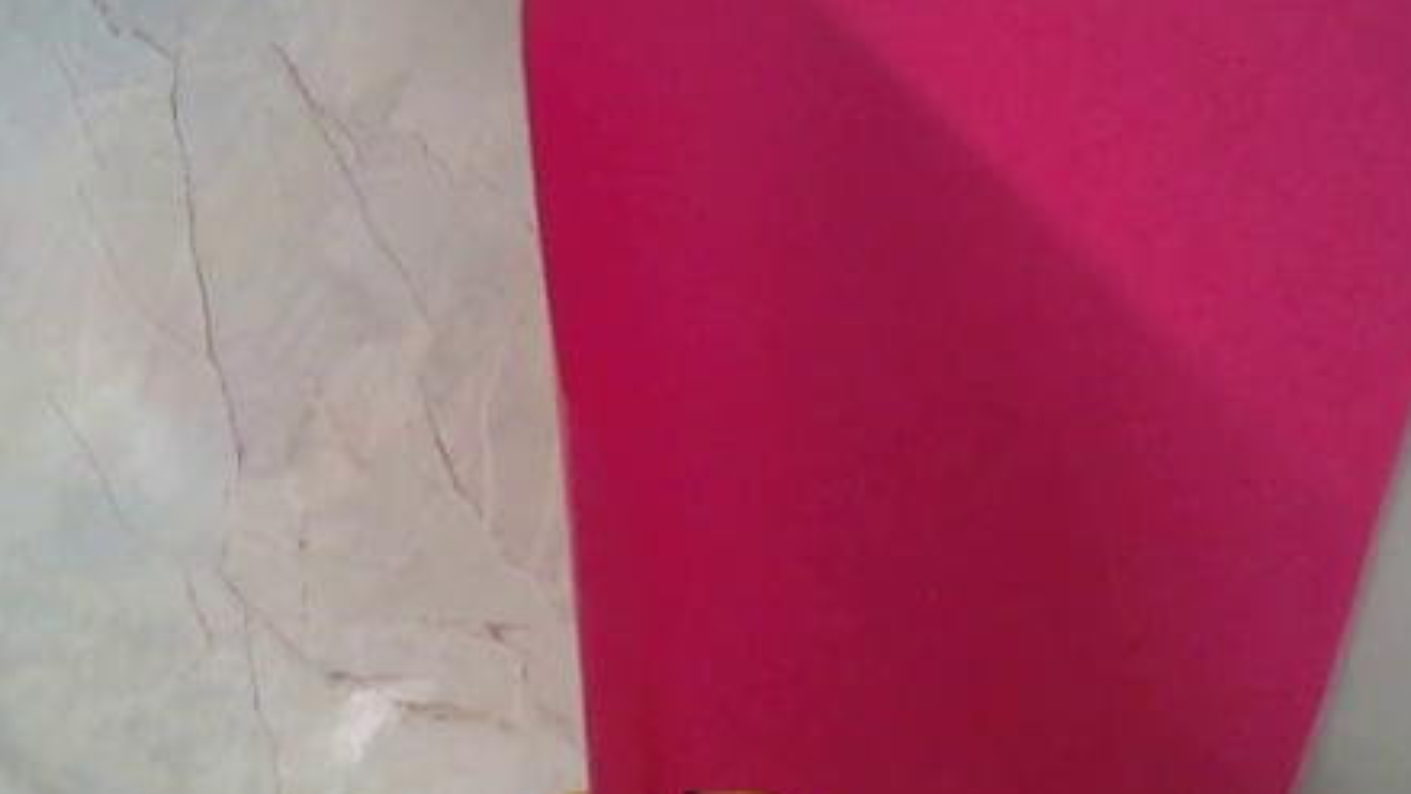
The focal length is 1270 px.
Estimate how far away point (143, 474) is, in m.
0.147
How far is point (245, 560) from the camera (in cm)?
13.8
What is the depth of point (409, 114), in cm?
15.0
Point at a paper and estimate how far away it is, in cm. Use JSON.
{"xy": [1004, 233], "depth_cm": 11.7}
